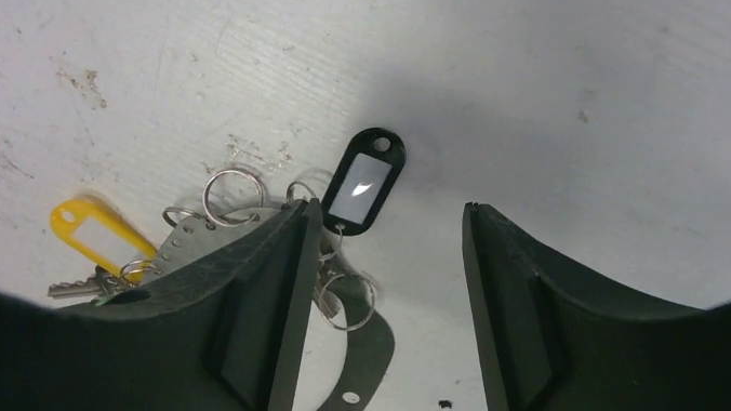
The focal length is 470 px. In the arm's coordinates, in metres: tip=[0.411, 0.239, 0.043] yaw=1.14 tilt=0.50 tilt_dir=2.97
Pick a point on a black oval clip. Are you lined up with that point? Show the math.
Black oval clip: at (362, 182)
Going straight down, the gripper lands at: (402, 168)
Error right in the picture ~ -0.015 m
Error up in the picture ~ -0.008 m
Picture right, in the arm's axes = (cos(yaw), sin(yaw)) = (cos(1.14), sin(1.14)) = (0.418, 0.909)
Picture up, in the arm's axes = (-sin(yaw), cos(yaw)) = (-0.909, 0.418)
Move = error right * picture right + error up * picture up = -0.015 * (0.418, 0.909) + (-0.008) * (-0.909, 0.418) = (0.001, -0.017) m
Target = tip + move = (0.411, 0.239) + (0.001, -0.017) = (0.412, 0.222) m
Distance to move = sqrt(0.001**2 + (-0.017)**2) = 0.017 m
Lined up (within 0.02 m)? 0.017 < 0.02, so yes
